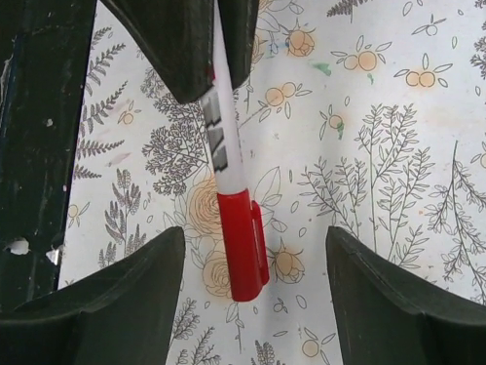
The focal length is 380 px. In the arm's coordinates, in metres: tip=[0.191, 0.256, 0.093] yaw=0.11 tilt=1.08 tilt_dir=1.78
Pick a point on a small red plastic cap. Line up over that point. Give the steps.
Small red plastic cap: pixel (242, 241)
Spot straight below the gripper: (254, 236)
Offset right in the picture ≈ 0.000 m
Offset up in the picture ≈ -0.003 m
Picture right, in the arm's axes = (cos(yaw), sin(yaw)) = (cos(0.11), sin(0.11)) = (0.994, 0.110)
Picture up, in the arm's axes = (-sin(yaw), cos(yaw)) = (-0.110, 0.994)
Move = offset right × picture right + offset up × picture up = 0.000 × (0.994, 0.110) + (-0.003) × (-0.110, 0.994) = (0.000, -0.003) m
New position = tip + move = (0.191, 0.256) + (0.000, -0.003) = (0.191, 0.253) m
Length of the move = √(0.000² + (-0.003)²) = 0.003 m
Lined up before the move (within 0.02 m)? 0.003 < 0.02, so yes
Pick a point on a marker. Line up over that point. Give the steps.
Marker: pixel (242, 217)
Spot straight below the gripper: (254, 236)
Offset right in the picture ≈ -0.001 m
Offset up in the picture ≈ 0.004 m
Picture right, in the arm's axes = (cos(yaw), sin(yaw)) = (cos(0.11), sin(0.11)) = (0.994, 0.110)
Picture up, in the arm's axes = (-sin(yaw), cos(yaw)) = (-0.110, 0.994)
Move = offset right × picture right + offset up × picture up = -0.001 × (0.994, 0.110) + 0.004 × (-0.110, 0.994) = (-0.001, 0.004) m
New position = tip + move = (0.191, 0.256) + (-0.001, 0.004) = (0.190, 0.260) m
Length of the move = √((-0.001)² + 0.004²) = 0.004 m
Lined up before the move (within 0.02 m)? 0.004 < 0.02, so yes
